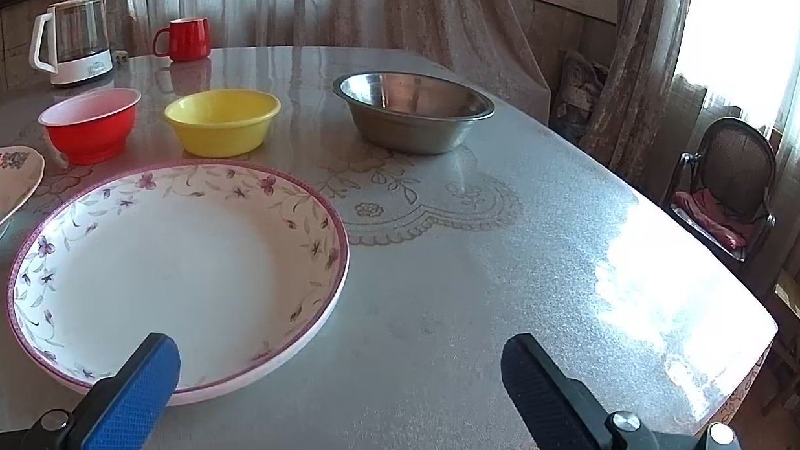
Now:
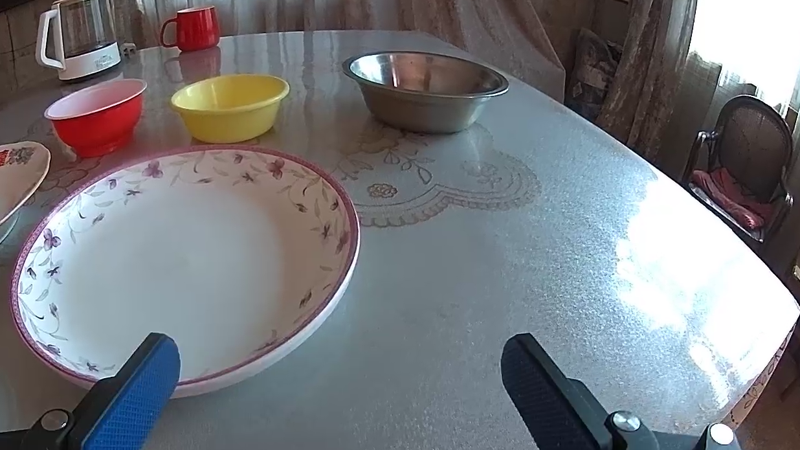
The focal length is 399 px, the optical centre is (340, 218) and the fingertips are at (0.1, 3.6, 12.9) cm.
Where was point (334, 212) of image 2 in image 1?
[324, 230]
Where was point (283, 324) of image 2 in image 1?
[274, 337]
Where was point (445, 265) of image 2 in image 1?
[429, 283]
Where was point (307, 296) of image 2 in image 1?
[297, 310]
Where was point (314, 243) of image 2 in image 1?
[304, 259]
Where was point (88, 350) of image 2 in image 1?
[84, 357]
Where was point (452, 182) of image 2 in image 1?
[436, 202]
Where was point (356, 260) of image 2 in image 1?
[345, 277]
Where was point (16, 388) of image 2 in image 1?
[8, 394]
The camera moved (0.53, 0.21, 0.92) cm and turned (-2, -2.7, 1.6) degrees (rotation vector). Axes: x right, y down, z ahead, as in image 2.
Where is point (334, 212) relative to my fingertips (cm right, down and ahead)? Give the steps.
Match in image 1: (324, 230)
Lens distortion: small
With the camera's turn undone = (324, 230) rotated by (2, 2.7, -1.6) degrees = (343, 216)
Shift in x = 343 - 334 = 9 px, too small to triangulate
Depth: about 23.7 cm
Right of the camera = (x - centre x) * depth / focal length = (334 - 340) * 23.7 / 399 = -0.4 cm
Down from the camera = (y - centre y) * depth / focal length = (212 - 218) * 23.7 / 399 = -0.4 cm
Offset = (right, down, depth) - fingertips = (-0.4, -0.4, 23.7) - (0.1, 3.6, 12.9) = (-0.5, -4.0, 10.8) cm
Between the fingers? no
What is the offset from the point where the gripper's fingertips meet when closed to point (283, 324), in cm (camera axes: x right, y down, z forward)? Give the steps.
Match in image 1: (274, 337)
Lens distortion: small
With the camera's turn undone = (274, 337) rotated by (2, 2.7, -1.6) degrees = (297, 323)
Shift in x = 297 - 283 = 14 px
Pixels from centre = 297 - 340 = -43 px
Depth = (focal length * move right - pixels from centre * move ahead) / shift = (399 * 0.53 - (-43) * 0.92) / 14 = (211.47 - (-39.56)) / 14 = 251.03 / 14 = 17.9 cm
Right of the camera: about -2.6 cm
Down from the camera: about 4.9 cm
Offset = (right, down, depth) - fingertips = (-2.6, 4.9, 17.9) - (0.1, 3.6, 12.9) = (-2.7, 1.3, 5.0) cm
Between the fingers? no
